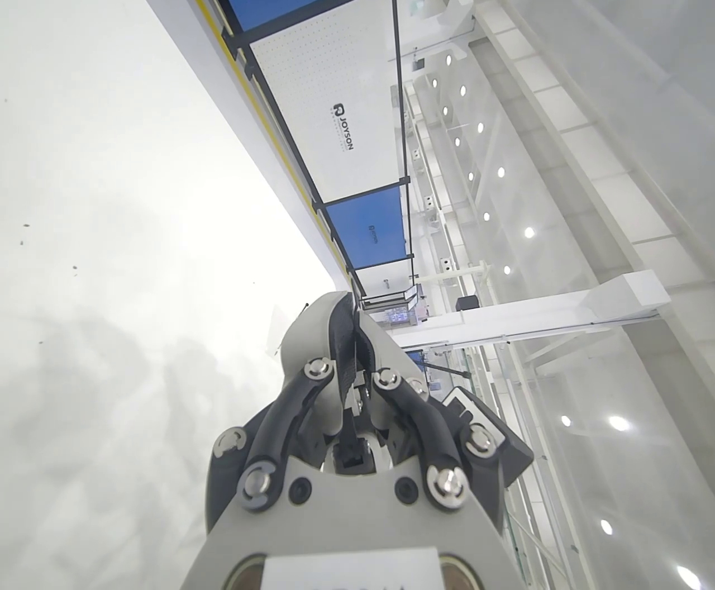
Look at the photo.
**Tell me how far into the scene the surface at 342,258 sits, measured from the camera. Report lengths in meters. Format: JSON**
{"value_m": 3.382}

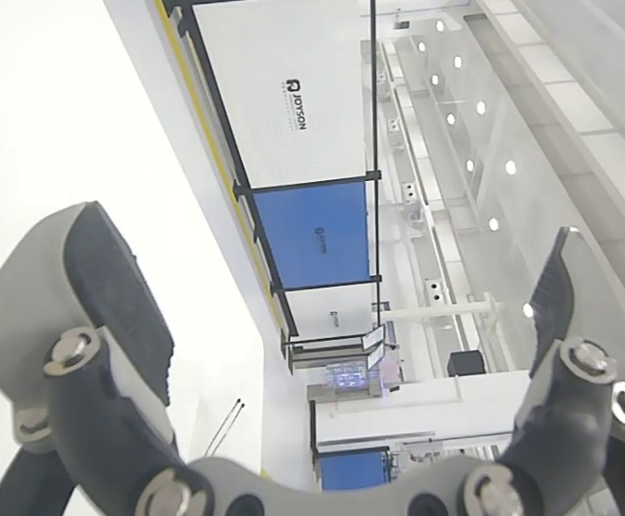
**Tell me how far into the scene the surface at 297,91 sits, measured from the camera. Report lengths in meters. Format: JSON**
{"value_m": 2.441}

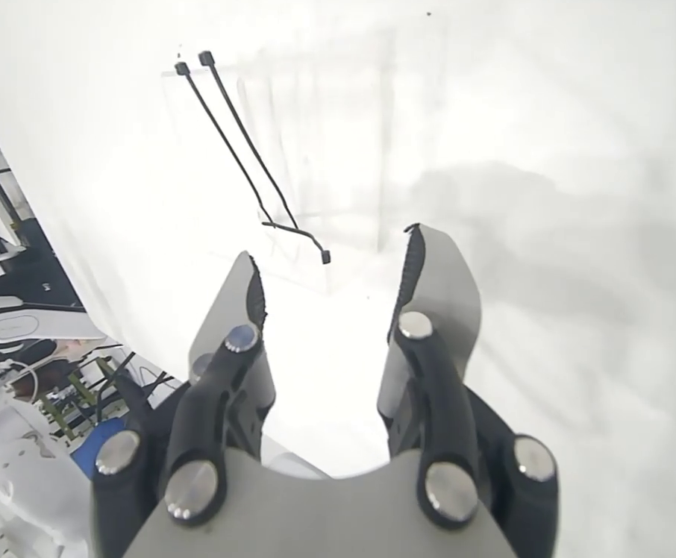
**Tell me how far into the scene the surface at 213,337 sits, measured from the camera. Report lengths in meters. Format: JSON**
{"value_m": 0.091}

